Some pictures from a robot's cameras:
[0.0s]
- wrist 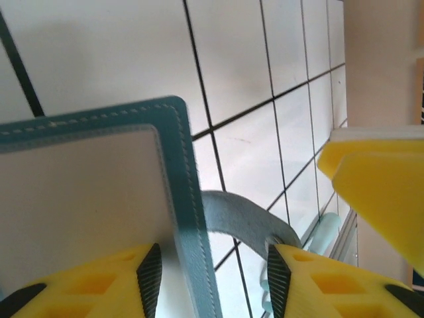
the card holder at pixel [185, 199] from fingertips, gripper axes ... 9 mm left, 24 mm up and 1 mm forward
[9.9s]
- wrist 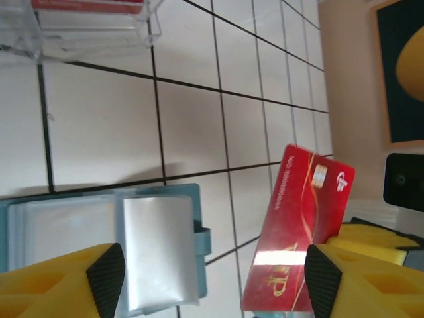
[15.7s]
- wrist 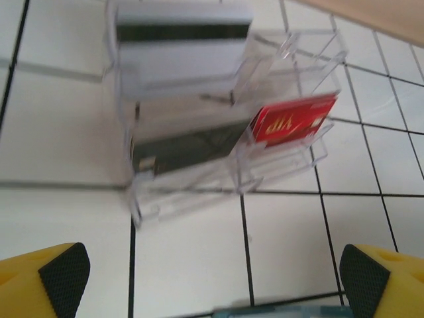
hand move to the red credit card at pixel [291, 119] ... 67 mm right, 4 mm up and 147 mm forward
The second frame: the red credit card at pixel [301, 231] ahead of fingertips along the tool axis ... 38 mm
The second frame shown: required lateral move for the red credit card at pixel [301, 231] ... right
